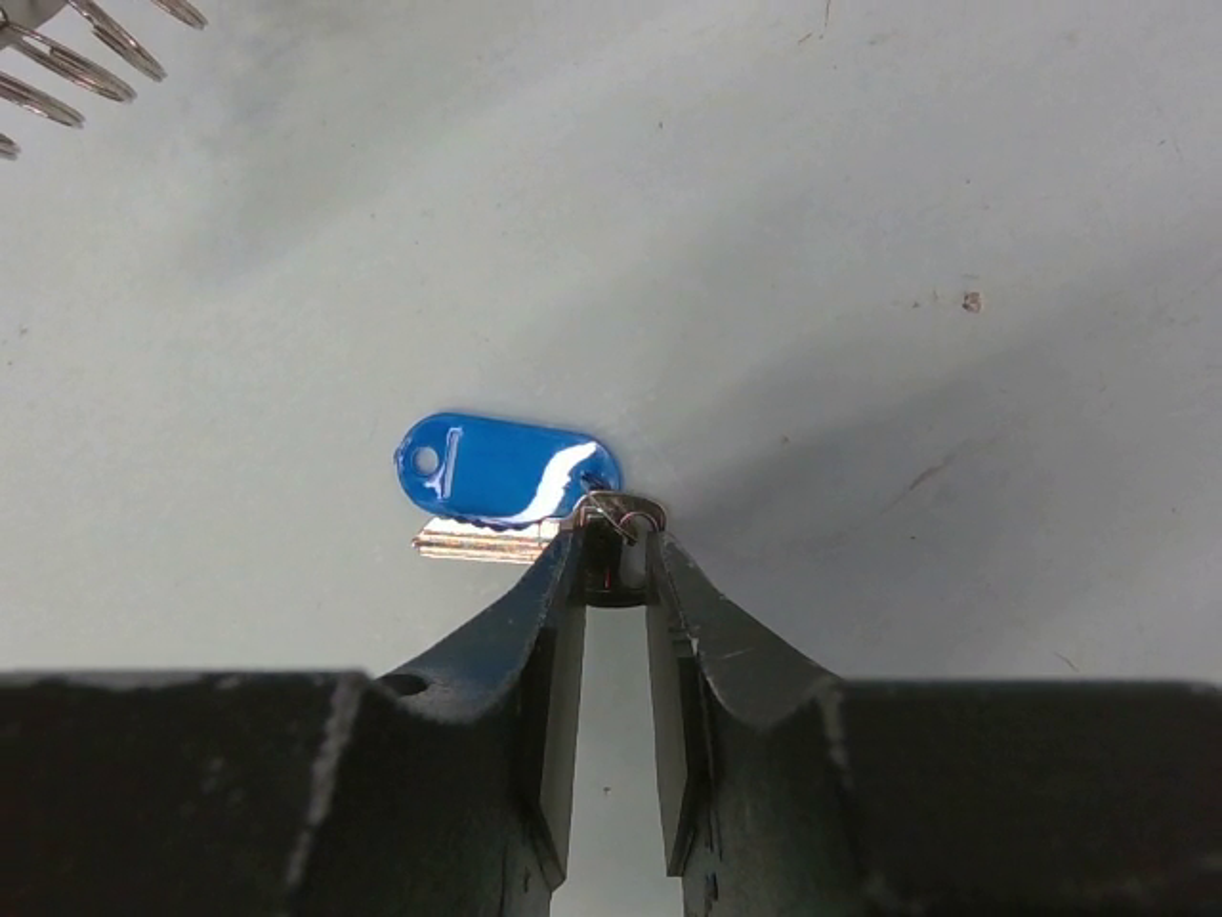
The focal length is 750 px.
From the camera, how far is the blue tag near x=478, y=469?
16.0cm, roughly.
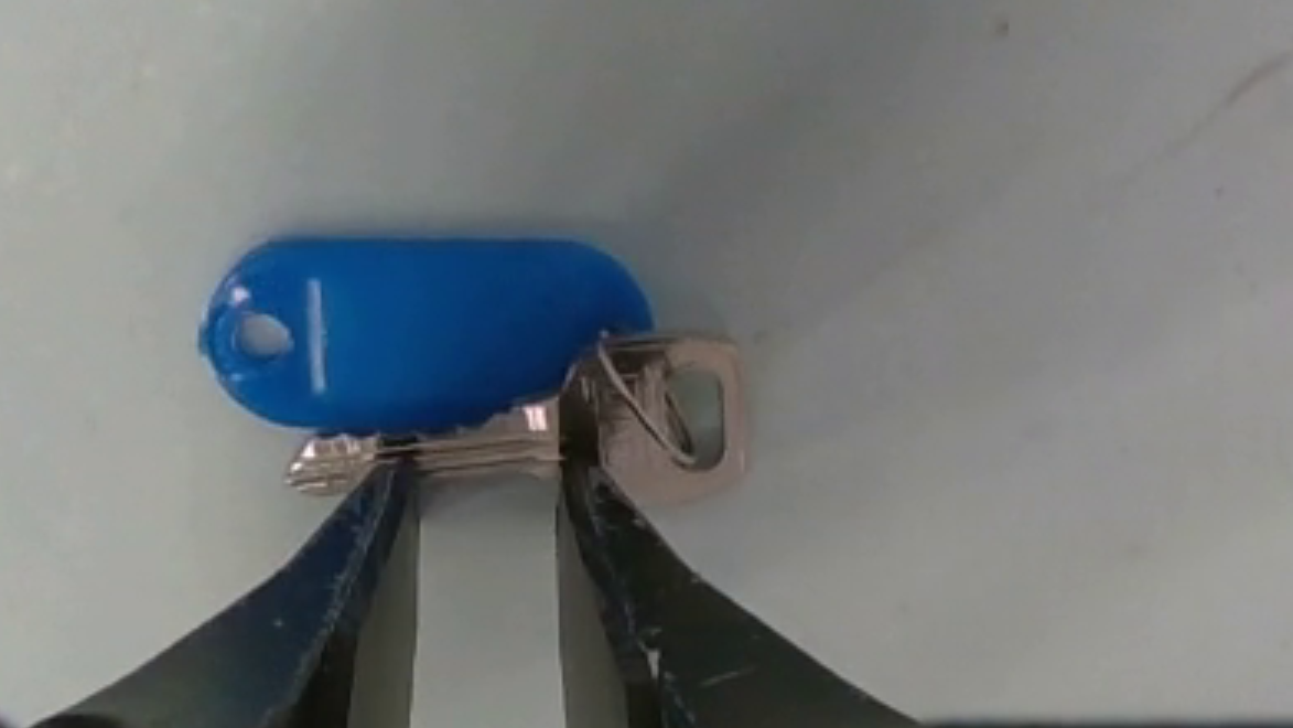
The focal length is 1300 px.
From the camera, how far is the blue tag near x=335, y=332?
14.1cm, roughly.
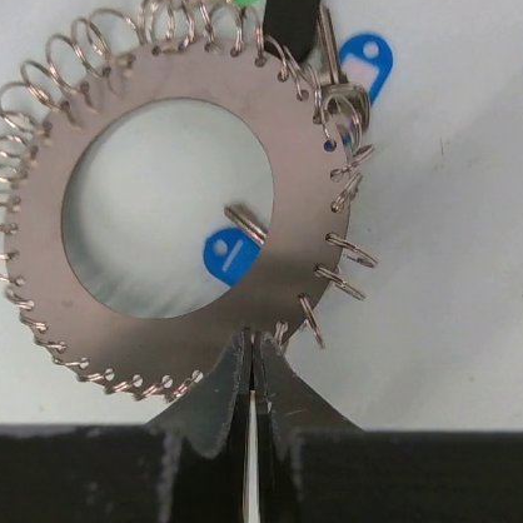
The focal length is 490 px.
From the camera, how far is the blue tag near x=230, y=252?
20.2cm, roughly.
